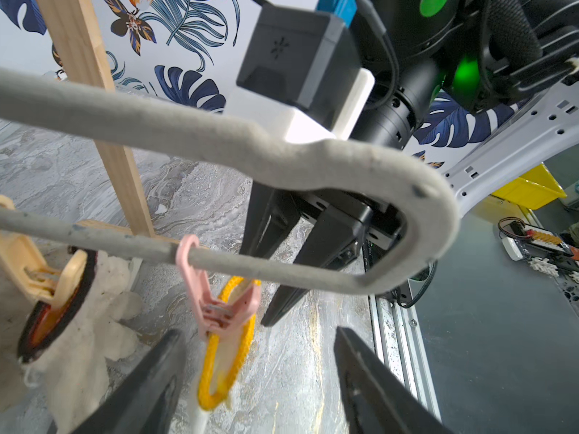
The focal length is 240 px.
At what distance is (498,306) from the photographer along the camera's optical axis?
21.72 inches

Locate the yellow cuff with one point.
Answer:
[224, 360]

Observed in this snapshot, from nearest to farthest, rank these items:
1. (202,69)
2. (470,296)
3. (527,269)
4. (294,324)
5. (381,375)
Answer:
(381,375)
(294,324)
(470,296)
(202,69)
(527,269)

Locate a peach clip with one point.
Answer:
(33, 270)

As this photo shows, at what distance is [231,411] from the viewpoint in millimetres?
304

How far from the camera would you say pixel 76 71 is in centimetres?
14.7

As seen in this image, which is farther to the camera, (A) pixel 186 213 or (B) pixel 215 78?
(B) pixel 215 78

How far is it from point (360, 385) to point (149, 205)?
43.1cm

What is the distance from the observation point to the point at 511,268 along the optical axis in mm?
635

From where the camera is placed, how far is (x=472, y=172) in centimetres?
39.9

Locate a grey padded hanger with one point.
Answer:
(183, 123)

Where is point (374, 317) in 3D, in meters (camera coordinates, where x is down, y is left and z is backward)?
(0.160, -0.143, -0.447)

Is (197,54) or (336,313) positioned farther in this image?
(197,54)

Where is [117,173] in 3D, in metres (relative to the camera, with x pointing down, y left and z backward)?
(-0.042, 0.178, -0.230)

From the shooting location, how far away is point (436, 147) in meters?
0.701

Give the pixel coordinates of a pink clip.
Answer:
(217, 304)

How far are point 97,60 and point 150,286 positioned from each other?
28.6 cm

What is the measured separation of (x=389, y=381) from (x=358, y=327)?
38.5cm

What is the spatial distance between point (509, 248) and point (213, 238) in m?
0.713

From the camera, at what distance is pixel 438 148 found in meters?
0.704

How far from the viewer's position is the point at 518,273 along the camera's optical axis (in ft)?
2.069
